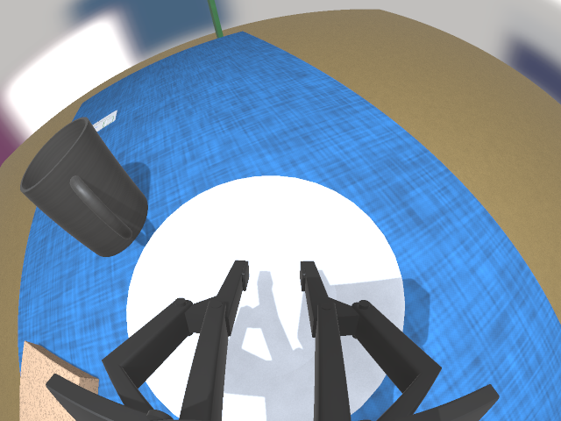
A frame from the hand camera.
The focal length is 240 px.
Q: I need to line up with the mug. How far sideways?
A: left 144 mm
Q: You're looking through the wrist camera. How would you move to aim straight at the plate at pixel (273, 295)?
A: left 1 mm, down 33 mm
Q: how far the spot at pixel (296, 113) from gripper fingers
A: approximately 222 mm
